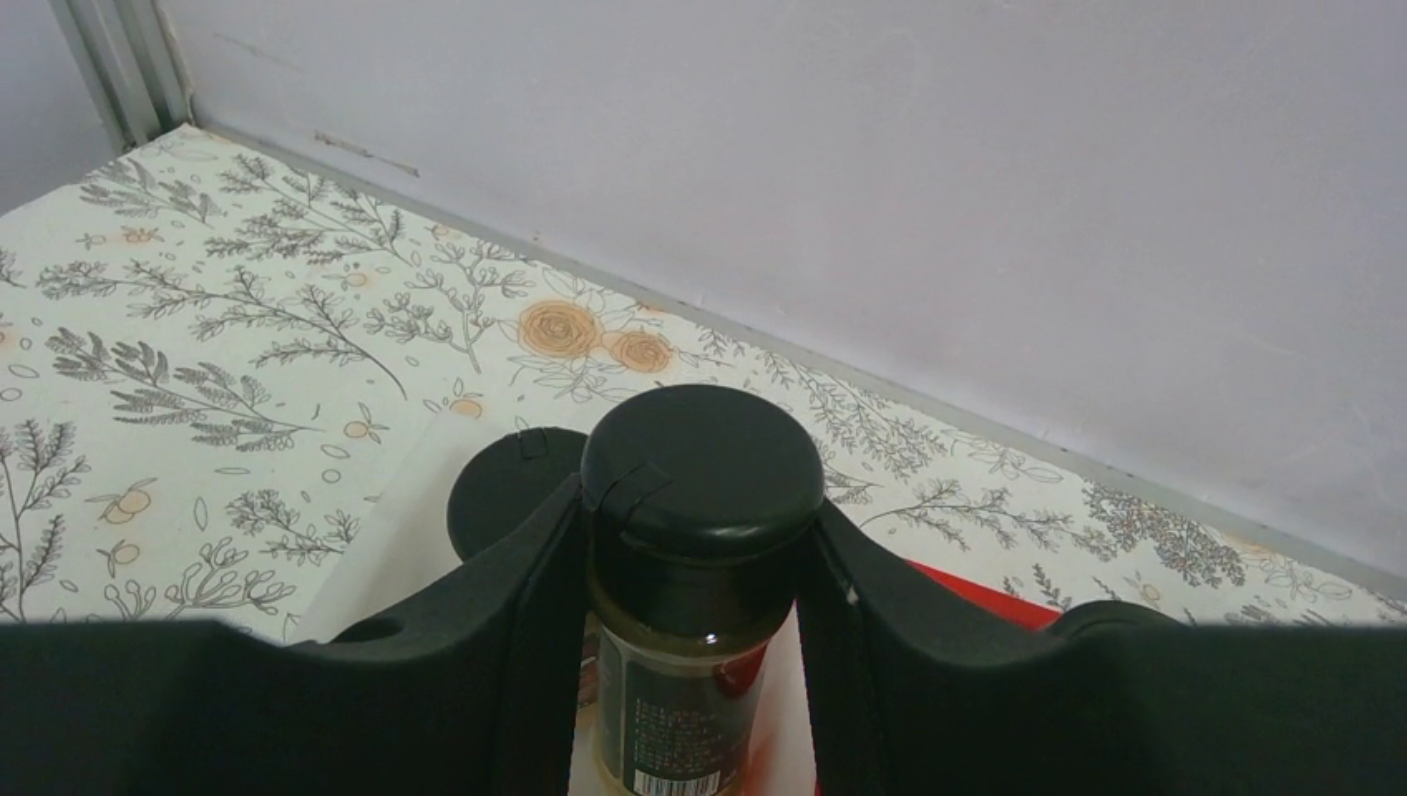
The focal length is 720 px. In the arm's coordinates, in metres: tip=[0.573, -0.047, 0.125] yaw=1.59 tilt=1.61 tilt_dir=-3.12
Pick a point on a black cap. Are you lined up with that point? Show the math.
Black cap: pixel (704, 470)
Going straight down, the gripper lands at: (696, 494)
Offset right in the image ≈ -0.006 m
Offset up in the image ≈ -0.016 m (as if seen from straight overhead; perspective puts the point's pixel above the landing spot)
Image right, in the arm's axes = (cos(yaw), sin(yaw)) = (cos(1.59), sin(1.59)) = (-0.019, 1.000)
Image up, in the arm's axes = (-sin(yaw), cos(yaw)) = (-1.000, -0.019)
Move = offset right × image right + offset up × image up = -0.006 × (-0.019, 1.000) + (-0.016) × (-1.000, -0.019) = (0.016, -0.006) m
Target = tip + move = (0.573, -0.047) + (0.016, -0.006) = (0.589, -0.053) m
Distance to move = √(0.016² + (-0.006)²) = 0.017 m
Lined up (within 0.02 m)? 0.017 < 0.02, so yes
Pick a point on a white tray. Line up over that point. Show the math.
White tray: pixel (399, 549)
Going straight down, the gripper lands at: (696, 494)
Offset right in the image ≈ -0.082 m
Offset up in the image ≈ 0.046 m (as if seen from straight overhead; perspective puts the point's pixel below the landing spot)
Image right, in the arm's axes = (cos(yaw), sin(yaw)) = (cos(1.59), sin(1.59)) = (-0.019, 1.000)
Image up, in the arm's axes = (-sin(yaw), cos(yaw)) = (-1.000, -0.019)
Move = offset right × image right + offset up × image up = -0.082 × (-0.019, 1.000) + 0.046 × (-1.000, -0.019) = (-0.044, -0.083) m
Target = tip + move = (0.573, -0.047) + (-0.044, -0.083) = (0.529, -0.130) m
Distance to move = √((-0.044)² + (-0.083)²) = 0.094 m
Already lined up (within 0.02 m)? 0.094 ≥ 0.02, so no
